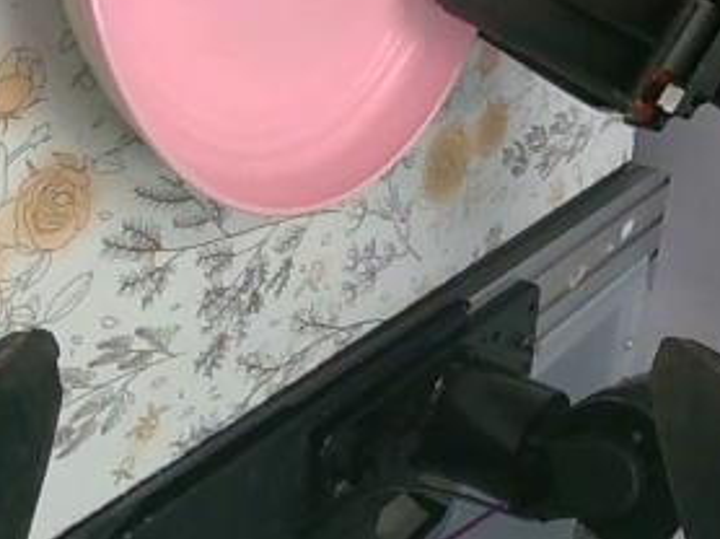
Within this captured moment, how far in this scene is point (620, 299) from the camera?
71.9cm

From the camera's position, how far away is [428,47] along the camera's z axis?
0.380 m

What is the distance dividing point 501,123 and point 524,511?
18.7 centimetres

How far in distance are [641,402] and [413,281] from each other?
11.6 centimetres

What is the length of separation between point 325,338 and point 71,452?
0.132 m

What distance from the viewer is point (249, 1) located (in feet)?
1.059

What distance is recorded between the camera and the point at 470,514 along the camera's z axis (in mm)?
612

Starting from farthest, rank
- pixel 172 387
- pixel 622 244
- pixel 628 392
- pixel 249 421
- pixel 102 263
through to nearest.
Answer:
pixel 622 244 → pixel 628 392 → pixel 249 421 → pixel 172 387 → pixel 102 263

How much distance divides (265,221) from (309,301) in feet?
0.168

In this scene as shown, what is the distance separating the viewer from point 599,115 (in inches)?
23.75

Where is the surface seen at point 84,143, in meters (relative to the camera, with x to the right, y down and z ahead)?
(-0.081, -0.037, 0.298)

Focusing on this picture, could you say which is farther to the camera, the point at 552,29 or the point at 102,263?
the point at 552,29

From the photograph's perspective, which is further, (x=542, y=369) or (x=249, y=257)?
(x=542, y=369)

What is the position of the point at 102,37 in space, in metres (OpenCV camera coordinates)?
(-0.063, -0.057, 0.248)

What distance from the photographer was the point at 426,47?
379mm

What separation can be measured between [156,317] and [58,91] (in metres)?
0.091

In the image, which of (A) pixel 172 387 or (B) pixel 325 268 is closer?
(A) pixel 172 387

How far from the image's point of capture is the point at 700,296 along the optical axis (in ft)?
2.431

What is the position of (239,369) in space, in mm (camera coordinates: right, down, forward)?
(-46, 38, 390)

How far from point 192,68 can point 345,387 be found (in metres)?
0.185

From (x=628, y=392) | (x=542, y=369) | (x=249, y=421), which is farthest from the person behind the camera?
(x=542, y=369)

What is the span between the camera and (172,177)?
0.331 meters

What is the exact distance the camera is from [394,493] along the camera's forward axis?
0.517 m
